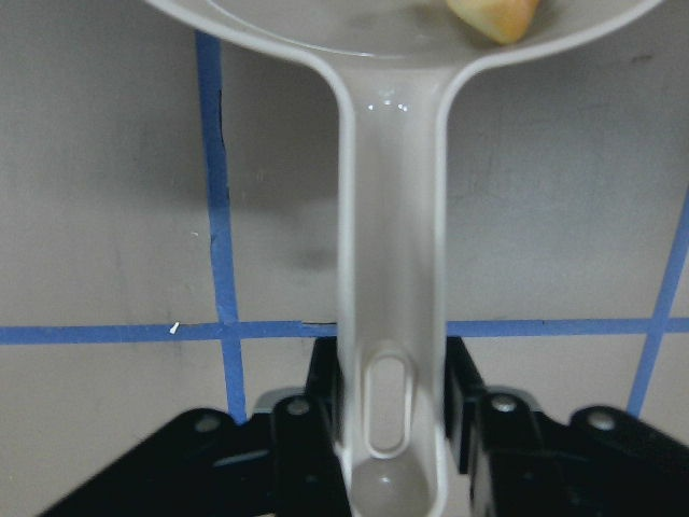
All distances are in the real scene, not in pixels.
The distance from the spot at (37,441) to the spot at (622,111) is 0.347 m.
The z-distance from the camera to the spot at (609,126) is 0.242 m.
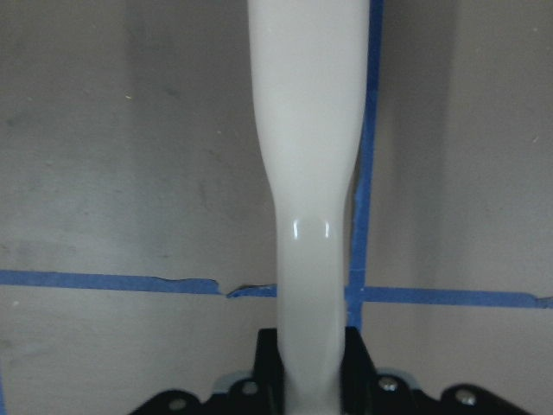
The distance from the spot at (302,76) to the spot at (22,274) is 0.235 m.
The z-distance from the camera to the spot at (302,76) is 0.127 m.
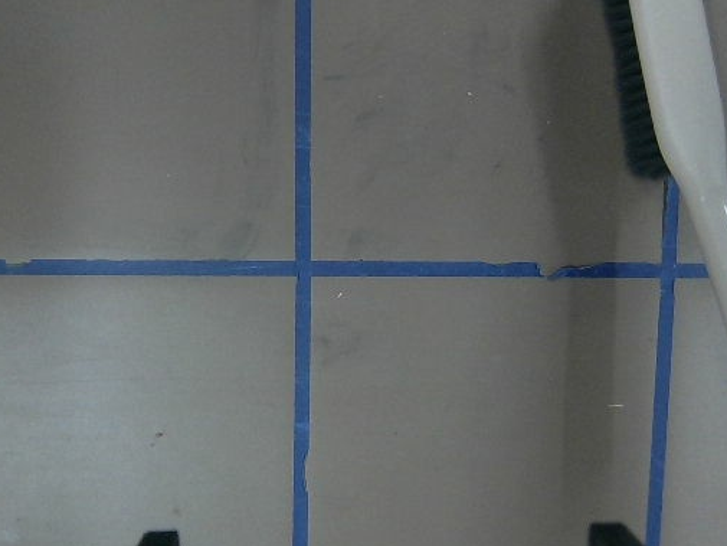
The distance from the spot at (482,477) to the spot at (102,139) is 0.330 m.
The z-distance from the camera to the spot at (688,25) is 0.384 m.
